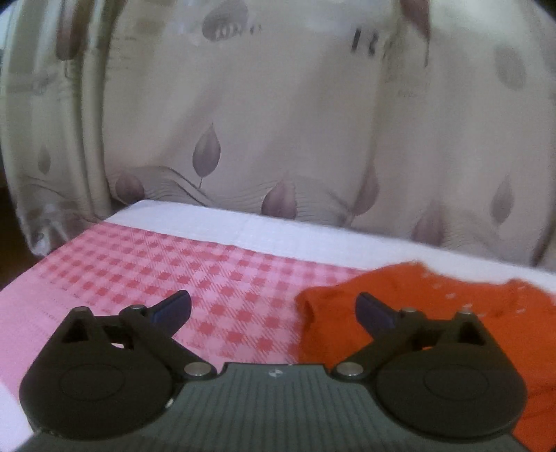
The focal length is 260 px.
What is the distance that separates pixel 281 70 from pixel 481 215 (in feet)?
1.27

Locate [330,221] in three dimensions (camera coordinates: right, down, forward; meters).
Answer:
(0.087, -0.020, 0.403)

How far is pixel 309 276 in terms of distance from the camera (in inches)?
11.43

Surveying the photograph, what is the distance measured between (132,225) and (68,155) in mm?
223

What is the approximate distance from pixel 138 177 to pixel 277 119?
10.65 inches

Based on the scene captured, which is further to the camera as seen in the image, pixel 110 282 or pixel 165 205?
pixel 165 205

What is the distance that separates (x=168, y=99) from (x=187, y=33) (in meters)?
0.12

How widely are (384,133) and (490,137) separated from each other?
18.3cm

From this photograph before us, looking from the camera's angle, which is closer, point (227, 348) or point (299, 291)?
point (227, 348)

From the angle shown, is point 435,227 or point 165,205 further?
point 165,205

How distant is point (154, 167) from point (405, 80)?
1.384ft

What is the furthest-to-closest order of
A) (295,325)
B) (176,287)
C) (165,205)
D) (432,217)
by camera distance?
(165,205) > (432,217) > (176,287) > (295,325)

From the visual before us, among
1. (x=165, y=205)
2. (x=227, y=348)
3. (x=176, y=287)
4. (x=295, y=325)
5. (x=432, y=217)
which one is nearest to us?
(x=227, y=348)

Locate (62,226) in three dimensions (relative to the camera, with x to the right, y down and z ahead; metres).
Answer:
(-0.617, -0.021, 0.570)

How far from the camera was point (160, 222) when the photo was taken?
38.5cm

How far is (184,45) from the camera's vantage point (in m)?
0.31

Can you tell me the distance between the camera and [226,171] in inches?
16.31

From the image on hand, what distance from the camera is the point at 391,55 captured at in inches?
9.89

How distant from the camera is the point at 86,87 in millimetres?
303

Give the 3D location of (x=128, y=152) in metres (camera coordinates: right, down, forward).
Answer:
(-0.256, -0.143, 0.389)

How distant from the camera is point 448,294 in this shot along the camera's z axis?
25.6 cm

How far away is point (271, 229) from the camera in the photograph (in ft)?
1.25

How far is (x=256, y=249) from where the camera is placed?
33.5 centimetres
